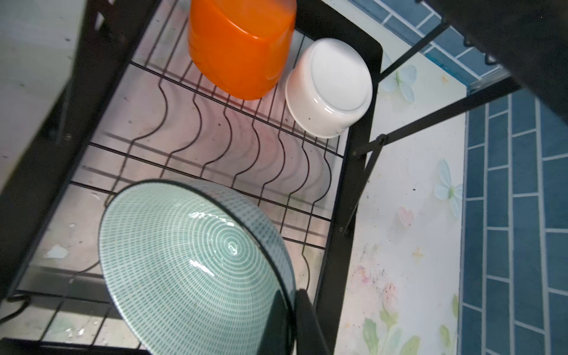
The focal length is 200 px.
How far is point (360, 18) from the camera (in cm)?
38.3
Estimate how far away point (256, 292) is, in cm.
11.9
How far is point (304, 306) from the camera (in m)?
0.081
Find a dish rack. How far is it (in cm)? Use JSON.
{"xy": [140, 120], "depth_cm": 22.8}
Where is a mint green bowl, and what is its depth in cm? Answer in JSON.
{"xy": [196, 264], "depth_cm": 12.9}
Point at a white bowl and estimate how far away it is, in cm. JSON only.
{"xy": [328, 82], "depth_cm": 23.8}
